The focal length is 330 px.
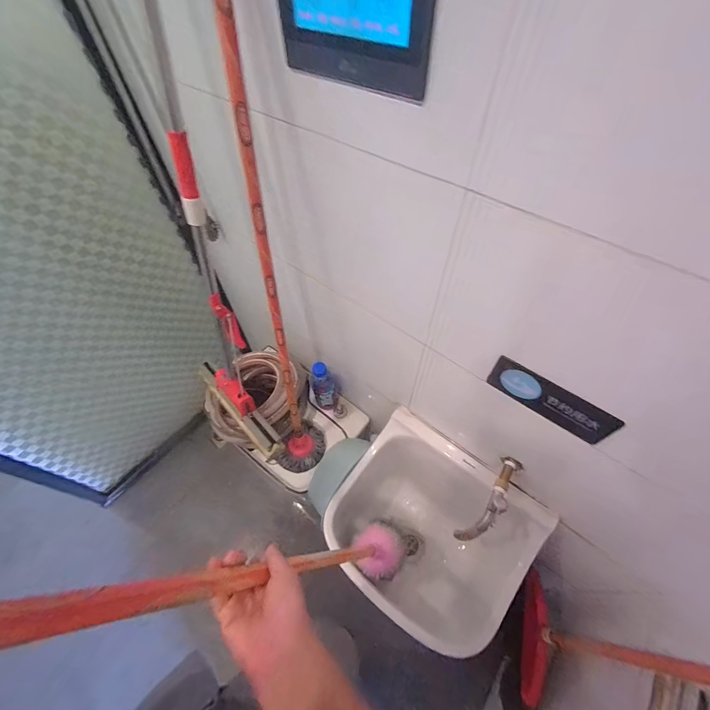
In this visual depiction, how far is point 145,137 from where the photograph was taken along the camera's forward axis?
2.601ft

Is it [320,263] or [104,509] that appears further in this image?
[104,509]

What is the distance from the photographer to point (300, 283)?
0.793 meters

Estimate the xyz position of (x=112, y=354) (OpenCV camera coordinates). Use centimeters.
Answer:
(-73.2, -0.1, 100.9)

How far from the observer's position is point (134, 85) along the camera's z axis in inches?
27.89

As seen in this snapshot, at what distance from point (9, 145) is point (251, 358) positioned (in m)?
0.687

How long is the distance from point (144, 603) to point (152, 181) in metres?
0.983

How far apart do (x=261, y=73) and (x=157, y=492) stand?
4.906 feet

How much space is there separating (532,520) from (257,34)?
0.968 metres

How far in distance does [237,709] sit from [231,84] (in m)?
0.710

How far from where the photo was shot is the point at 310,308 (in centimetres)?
85.5

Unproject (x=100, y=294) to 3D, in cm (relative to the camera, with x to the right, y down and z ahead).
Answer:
(-69.5, -16.4, 91.2)

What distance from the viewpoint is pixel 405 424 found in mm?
856

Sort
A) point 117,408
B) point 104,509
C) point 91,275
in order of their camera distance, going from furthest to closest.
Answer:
point 104,509 > point 117,408 > point 91,275

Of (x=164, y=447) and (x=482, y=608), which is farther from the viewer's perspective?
(x=164, y=447)

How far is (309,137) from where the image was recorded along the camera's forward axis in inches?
19.58

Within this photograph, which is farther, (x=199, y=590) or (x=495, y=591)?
(x=495, y=591)

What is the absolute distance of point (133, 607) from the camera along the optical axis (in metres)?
0.231

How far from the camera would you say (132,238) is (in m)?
0.923

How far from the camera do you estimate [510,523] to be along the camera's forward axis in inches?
30.10

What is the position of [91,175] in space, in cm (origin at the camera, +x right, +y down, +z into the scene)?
(-61.9, -42.3, 78.6)

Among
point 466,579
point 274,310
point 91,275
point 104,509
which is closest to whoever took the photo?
point 274,310

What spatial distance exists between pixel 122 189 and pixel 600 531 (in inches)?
52.27
